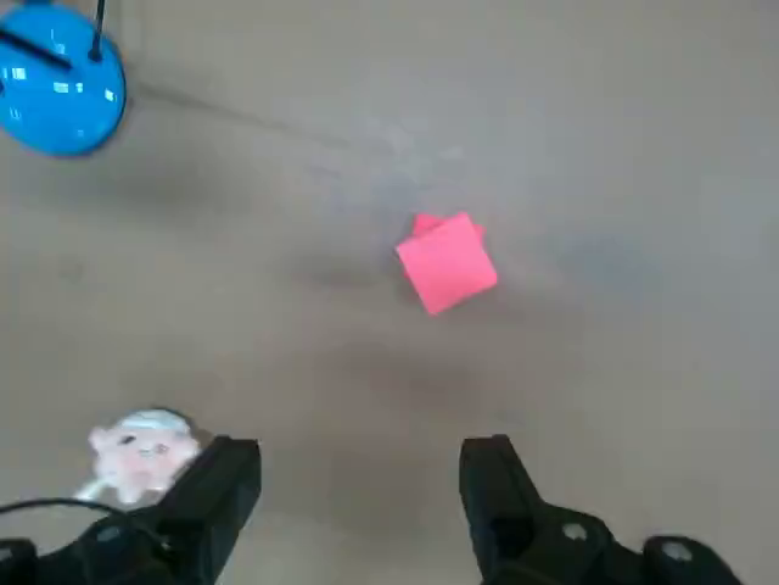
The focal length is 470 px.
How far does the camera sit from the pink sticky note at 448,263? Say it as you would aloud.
Thirty-six centimetres.

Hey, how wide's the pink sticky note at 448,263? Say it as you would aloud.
Six centimetres.

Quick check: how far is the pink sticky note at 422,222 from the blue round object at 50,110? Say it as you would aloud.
Thirty-eight centimetres.

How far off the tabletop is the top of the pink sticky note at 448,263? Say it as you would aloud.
Twelve centimetres.

